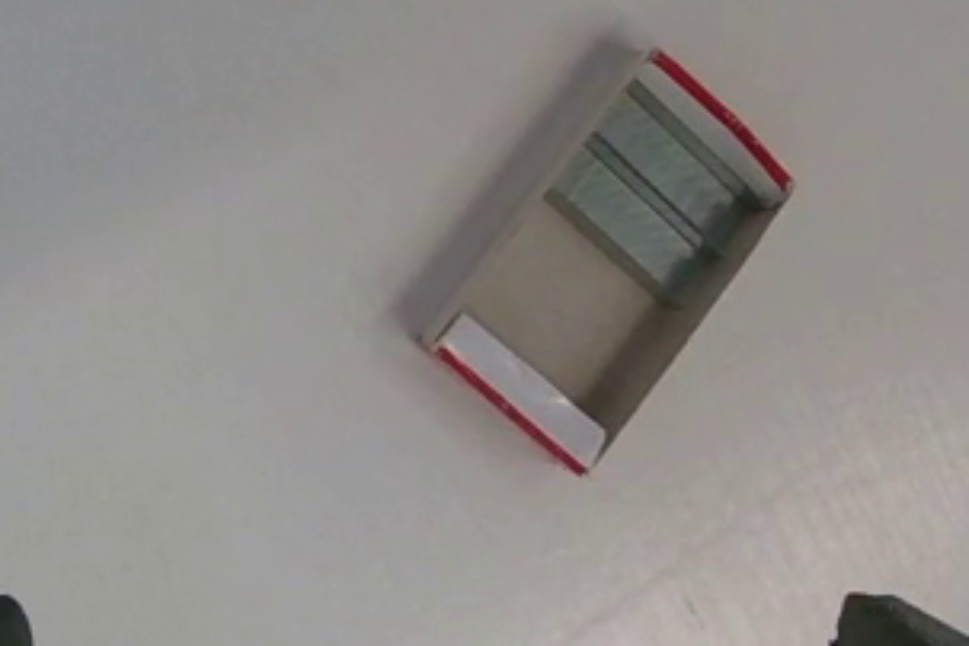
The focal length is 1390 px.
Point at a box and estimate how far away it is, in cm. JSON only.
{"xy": [577, 308], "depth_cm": 25.4}
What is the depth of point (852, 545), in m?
0.282
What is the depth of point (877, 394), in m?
0.279
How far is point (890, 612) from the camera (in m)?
0.139
